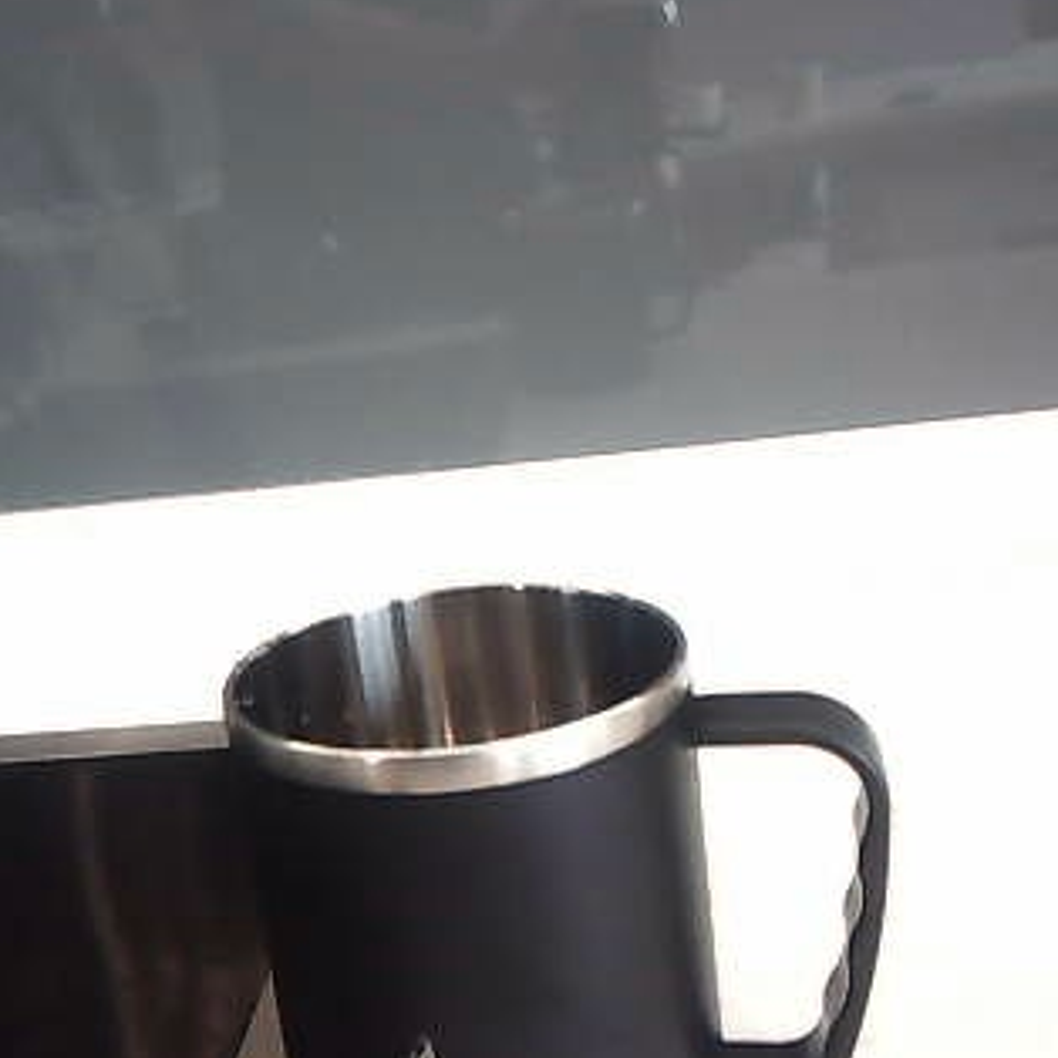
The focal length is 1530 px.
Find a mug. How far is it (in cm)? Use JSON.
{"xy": [503, 938], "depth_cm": 24.6}
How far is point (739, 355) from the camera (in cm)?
59.9
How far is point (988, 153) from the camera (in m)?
0.562
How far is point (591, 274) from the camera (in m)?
0.597
